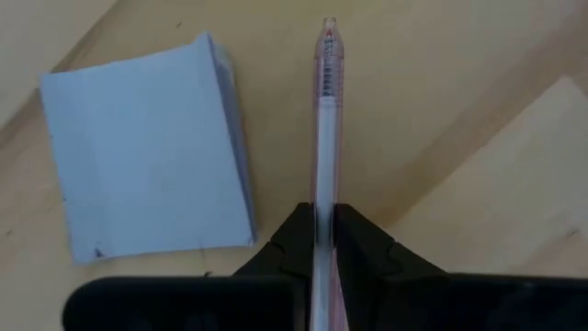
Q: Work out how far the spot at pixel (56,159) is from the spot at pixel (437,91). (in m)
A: Roughly 0.152 meters in a straight line.
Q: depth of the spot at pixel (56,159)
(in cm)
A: That's 11.8 centimeters.
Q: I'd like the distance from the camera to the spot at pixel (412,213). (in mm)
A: I'd say 115 millimeters.
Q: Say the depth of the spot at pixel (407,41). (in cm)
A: Estimated at 11.1 centimeters.
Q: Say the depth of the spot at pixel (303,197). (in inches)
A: Estimated at 4.6 inches.
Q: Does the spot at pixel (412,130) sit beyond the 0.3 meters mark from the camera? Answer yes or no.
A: no
